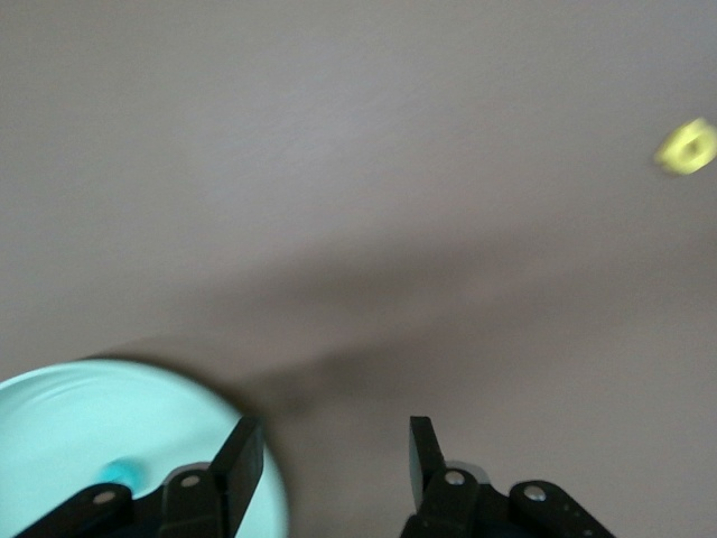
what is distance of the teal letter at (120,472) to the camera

About 0.257 m.

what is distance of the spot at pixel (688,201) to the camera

About 0.269 m.

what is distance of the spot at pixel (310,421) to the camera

About 0.271 m.

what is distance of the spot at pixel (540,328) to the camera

About 0.274 m.

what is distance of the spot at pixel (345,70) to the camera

About 0.240 m.

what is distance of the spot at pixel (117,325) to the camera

About 0.252 m.

